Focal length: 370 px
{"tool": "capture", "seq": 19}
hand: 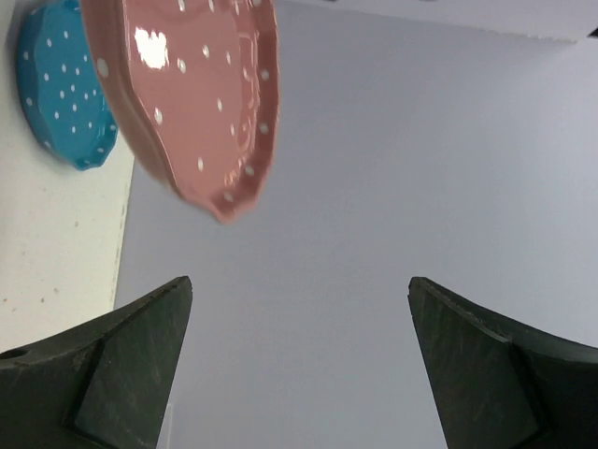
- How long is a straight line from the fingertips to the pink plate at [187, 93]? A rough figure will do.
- 0.13 meters
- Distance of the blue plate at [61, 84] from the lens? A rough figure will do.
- 0.41 meters
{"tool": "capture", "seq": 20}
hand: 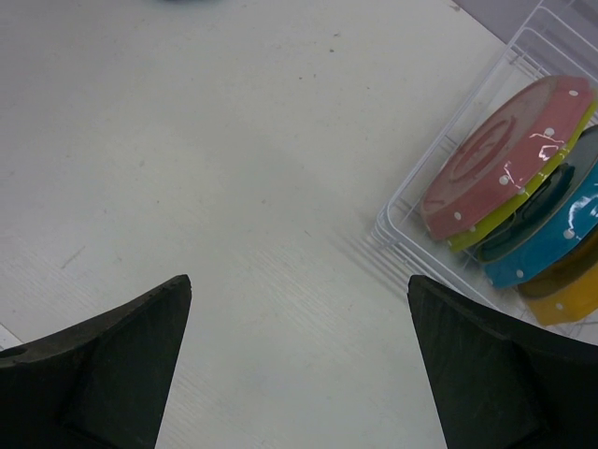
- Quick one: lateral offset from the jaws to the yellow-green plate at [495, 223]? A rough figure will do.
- right 0.17 meters
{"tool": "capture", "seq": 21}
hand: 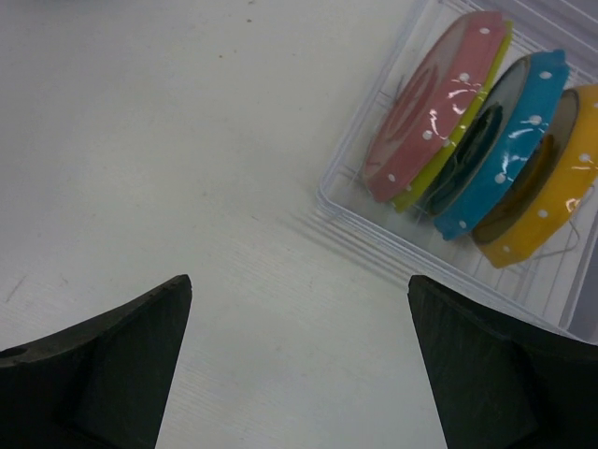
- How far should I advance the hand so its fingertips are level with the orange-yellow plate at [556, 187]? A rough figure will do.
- 0.13 meters
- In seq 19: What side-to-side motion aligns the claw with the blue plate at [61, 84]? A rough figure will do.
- left 0.27 meters
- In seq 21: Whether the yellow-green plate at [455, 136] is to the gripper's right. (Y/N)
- Y
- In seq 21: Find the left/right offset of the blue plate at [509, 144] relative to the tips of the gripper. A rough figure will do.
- right 0.16 meters
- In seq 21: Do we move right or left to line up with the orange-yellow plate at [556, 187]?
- right
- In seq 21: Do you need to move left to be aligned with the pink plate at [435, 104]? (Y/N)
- N
